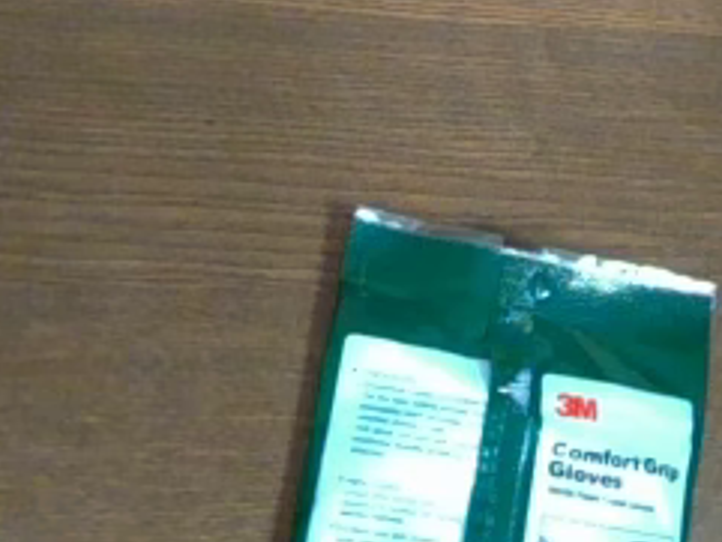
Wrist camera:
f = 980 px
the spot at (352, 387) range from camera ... 33.9 cm.
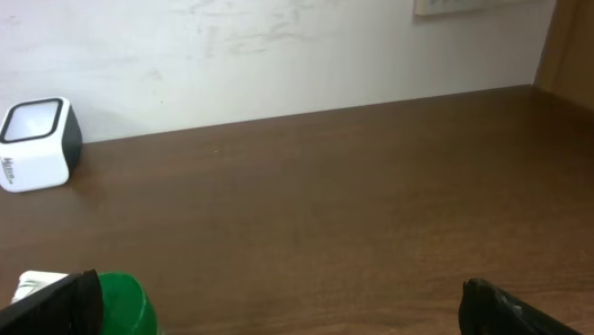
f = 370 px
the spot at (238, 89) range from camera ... 59.7 cm.
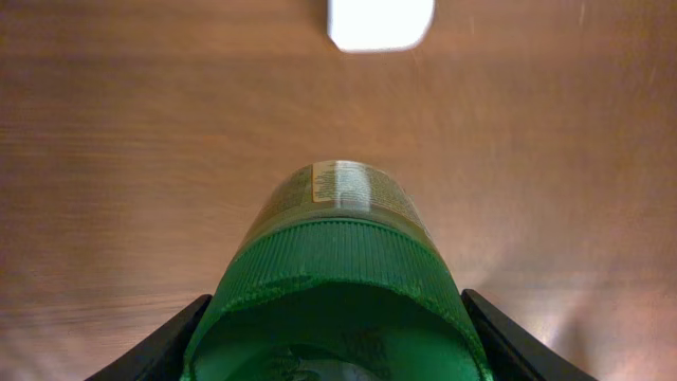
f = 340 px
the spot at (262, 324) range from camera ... 6.8 cm.
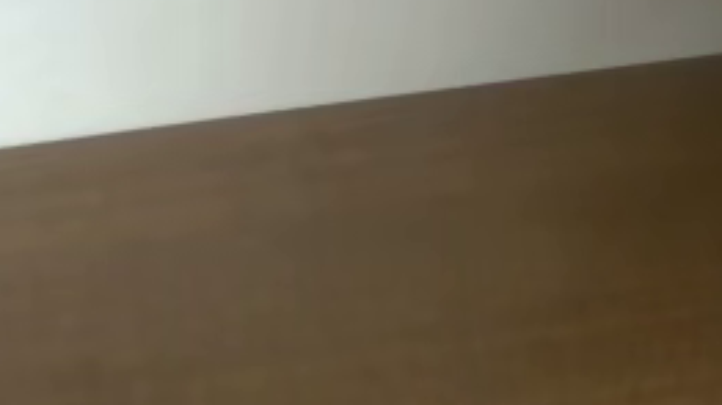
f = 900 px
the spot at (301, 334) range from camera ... 41.0 cm.
